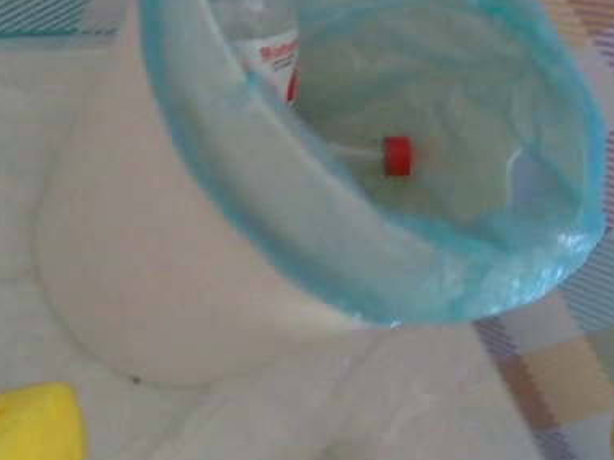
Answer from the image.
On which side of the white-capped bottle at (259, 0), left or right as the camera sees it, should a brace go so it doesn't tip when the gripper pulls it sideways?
right
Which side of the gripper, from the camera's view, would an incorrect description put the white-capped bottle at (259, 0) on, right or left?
right
